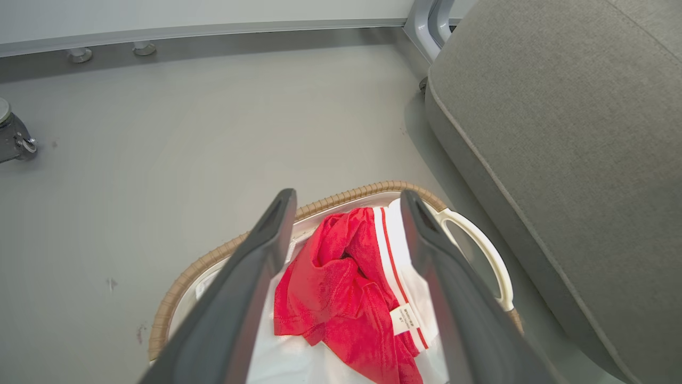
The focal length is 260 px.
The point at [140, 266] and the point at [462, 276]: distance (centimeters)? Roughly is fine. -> 39
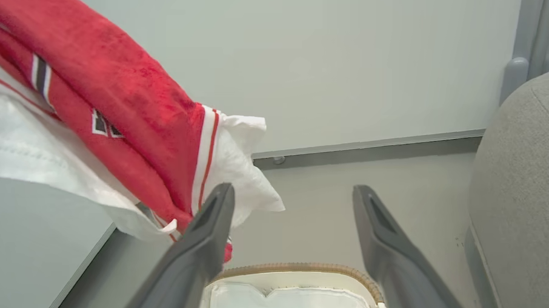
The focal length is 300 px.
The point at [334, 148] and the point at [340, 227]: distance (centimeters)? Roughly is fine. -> 21
